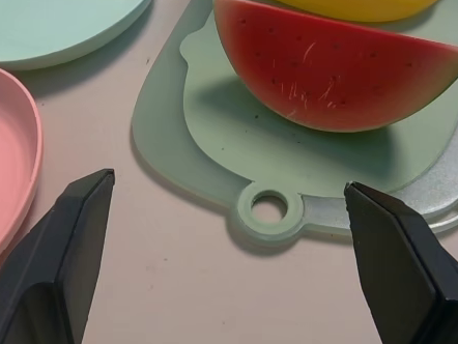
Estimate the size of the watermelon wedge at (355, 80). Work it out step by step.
Actual span ~ 10.2 cm
Edges: (225, 51), (434, 98)
Span in pixels = sqrt((434 - 225)**2 + (98 - 51)**2) = 214 px
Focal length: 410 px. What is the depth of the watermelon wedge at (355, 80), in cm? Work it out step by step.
Depth = focal length * actual span / span in pixels = 410 * 10.2 / 214 = 19.5 cm
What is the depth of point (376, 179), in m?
0.204
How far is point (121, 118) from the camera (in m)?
0.264
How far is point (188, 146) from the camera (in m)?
0.236
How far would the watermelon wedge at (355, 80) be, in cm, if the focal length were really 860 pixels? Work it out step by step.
Depth = focal length * actual span / span in pixels = 860 * 10.2 / 214 = 41.0 cm
